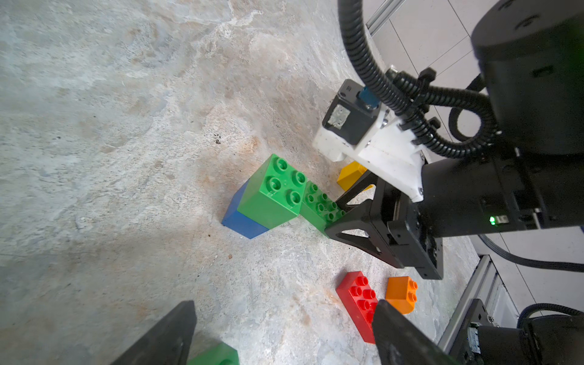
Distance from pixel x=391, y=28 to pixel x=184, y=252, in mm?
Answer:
roughly 809mm
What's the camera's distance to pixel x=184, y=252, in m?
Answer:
roughly 0.154m
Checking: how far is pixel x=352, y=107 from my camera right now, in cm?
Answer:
roughly 13.9cm
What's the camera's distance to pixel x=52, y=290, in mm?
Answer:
roughly 113mm
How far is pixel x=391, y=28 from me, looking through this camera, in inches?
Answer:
roughly 24.7in
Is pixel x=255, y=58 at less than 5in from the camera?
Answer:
nope
